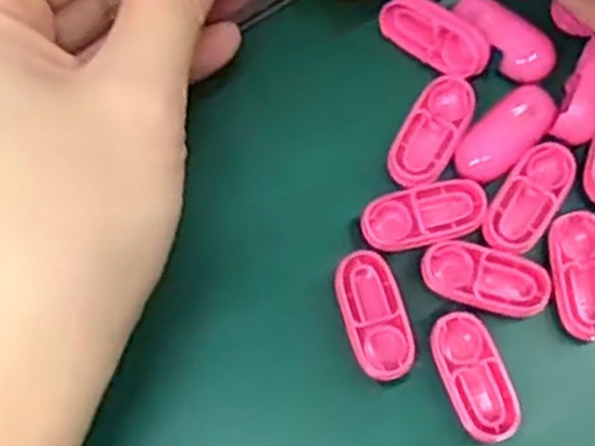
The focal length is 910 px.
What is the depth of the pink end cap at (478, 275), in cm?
24.4
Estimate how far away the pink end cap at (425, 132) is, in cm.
25.6
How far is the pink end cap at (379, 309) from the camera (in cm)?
24.2
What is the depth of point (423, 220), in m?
0.245
